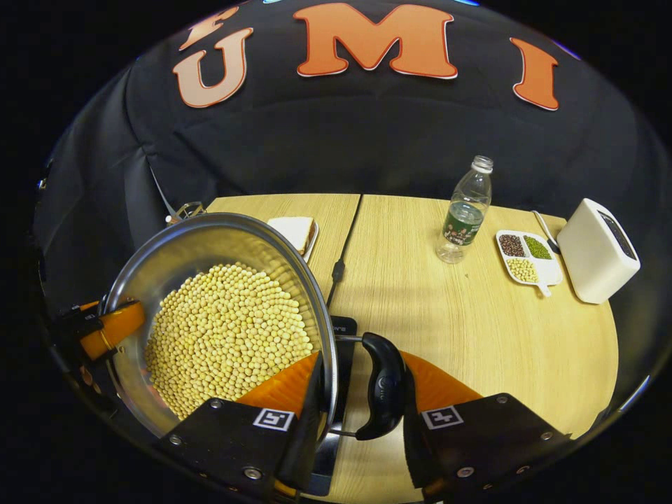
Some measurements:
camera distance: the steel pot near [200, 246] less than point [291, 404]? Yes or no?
No.
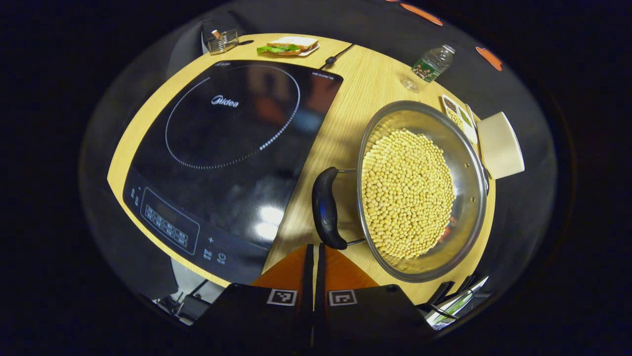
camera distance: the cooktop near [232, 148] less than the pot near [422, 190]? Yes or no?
Yes.
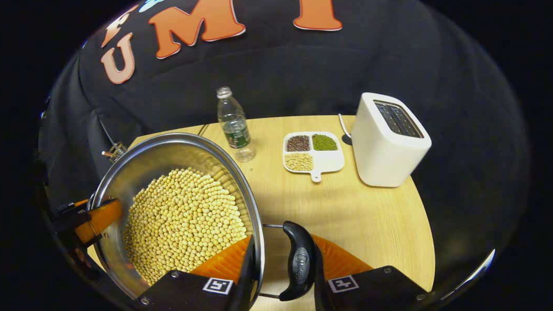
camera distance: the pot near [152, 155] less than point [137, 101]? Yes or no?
Yes.
